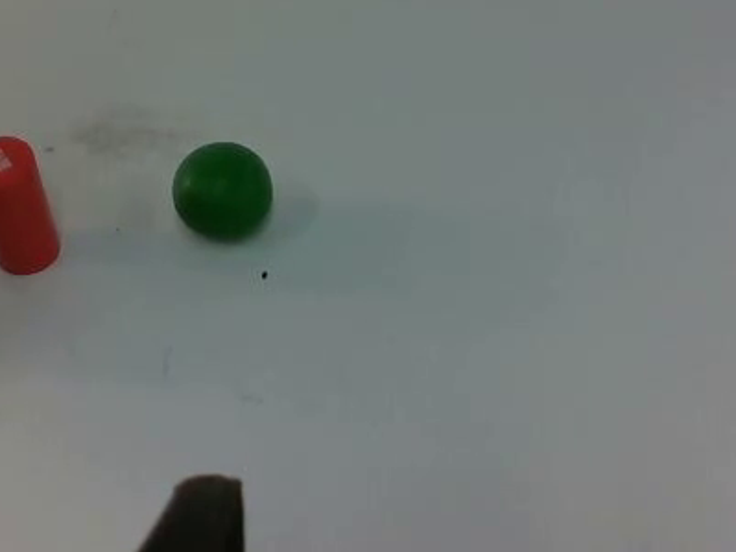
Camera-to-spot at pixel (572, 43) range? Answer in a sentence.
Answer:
It's about 0.601 meters away.
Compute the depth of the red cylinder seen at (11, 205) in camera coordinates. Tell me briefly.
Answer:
Somewhere near 0.457 meters.
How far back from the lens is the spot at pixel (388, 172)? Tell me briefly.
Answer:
Somewhere near 0.538 meters.
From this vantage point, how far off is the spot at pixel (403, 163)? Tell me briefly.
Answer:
0.542 meters.
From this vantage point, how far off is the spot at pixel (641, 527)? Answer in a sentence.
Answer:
It's about 0.428 meters away.
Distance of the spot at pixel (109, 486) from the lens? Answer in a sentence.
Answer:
The camera is 0.429 meters from the spot at pixel (109, 486).
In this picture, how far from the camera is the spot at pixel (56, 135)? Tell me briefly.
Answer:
Depth: 0.546 meters.
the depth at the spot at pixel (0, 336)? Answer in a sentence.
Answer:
The depth is 0.470 meters.
